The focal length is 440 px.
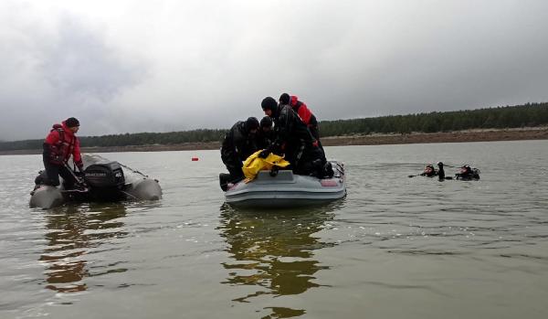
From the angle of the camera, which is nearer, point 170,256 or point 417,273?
point 417,273

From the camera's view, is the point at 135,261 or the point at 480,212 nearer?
the point at 135,261

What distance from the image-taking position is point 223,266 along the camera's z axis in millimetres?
4977

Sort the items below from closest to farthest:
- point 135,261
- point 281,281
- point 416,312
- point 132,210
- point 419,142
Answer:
1. point 416,312
2. point 281,281
3. point 135,261
4. point 132,210
5. point 419,142

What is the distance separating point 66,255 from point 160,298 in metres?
2.43

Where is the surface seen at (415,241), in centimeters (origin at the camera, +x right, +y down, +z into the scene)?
(187, 109, 585)

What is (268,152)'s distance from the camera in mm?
9188

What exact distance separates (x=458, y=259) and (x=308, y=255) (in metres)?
1.70

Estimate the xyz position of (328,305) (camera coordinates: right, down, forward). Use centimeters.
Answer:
(45, 121, 367)

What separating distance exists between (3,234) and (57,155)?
346 cm

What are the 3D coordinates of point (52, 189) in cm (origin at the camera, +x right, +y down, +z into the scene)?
(-543, 74, 1085)

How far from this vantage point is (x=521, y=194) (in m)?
10.4

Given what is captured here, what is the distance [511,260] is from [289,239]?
9.03ft

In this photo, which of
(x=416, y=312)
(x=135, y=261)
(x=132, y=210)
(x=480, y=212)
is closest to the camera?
(x=416, y=312)

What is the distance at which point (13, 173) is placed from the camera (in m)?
31.9

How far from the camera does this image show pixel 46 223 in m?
8.52

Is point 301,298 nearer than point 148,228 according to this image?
Yes

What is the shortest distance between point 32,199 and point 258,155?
588cm

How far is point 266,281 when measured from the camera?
4340 millimetres

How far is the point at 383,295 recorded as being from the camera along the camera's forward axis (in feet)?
12.7

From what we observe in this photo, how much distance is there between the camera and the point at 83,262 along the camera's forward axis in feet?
17.5

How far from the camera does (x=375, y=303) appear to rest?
3682mm

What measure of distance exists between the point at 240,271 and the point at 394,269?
5.29 ft
